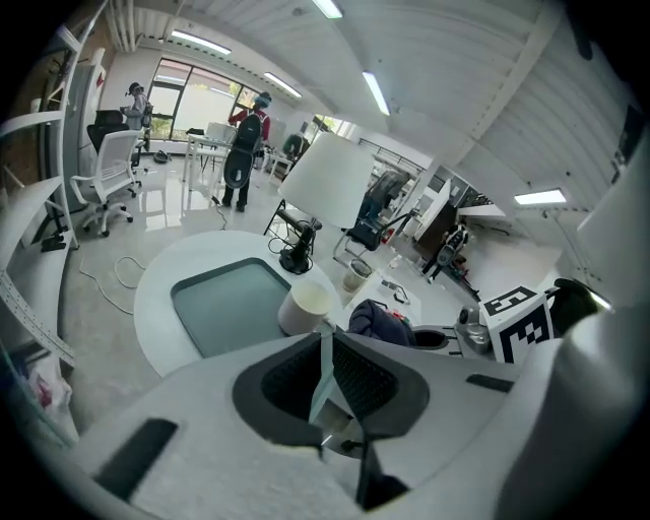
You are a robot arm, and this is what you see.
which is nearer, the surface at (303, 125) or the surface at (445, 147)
surface at (445, 147)

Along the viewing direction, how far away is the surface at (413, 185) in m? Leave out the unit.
3.36

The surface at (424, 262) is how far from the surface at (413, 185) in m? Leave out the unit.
2.03

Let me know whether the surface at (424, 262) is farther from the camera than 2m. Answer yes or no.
yes

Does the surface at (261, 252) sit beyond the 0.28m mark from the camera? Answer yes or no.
yes

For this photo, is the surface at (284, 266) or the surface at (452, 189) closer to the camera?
surface at (284, 266)

